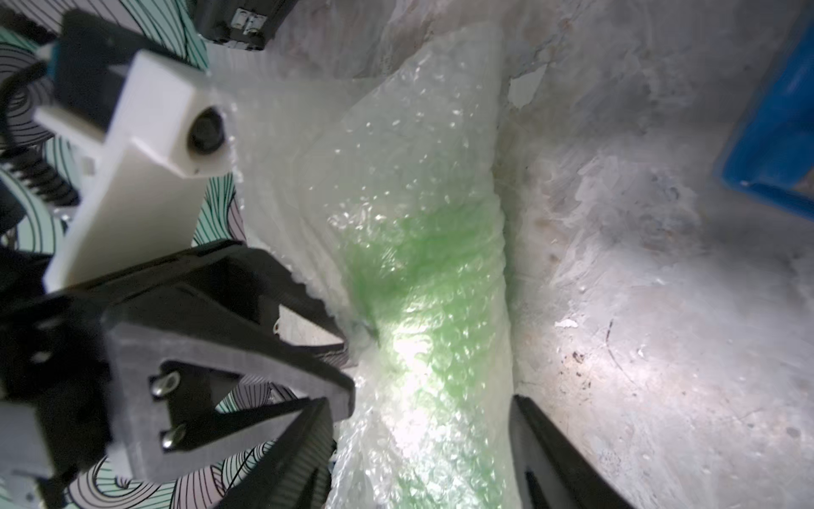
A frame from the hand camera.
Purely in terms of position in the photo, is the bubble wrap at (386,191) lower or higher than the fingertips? In the photo, the bubble wrap at (386,191) appears higher than the fingertips.
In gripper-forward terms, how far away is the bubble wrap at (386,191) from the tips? About 58 millimeters.
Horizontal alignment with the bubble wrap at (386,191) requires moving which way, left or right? Left, judging by the image.
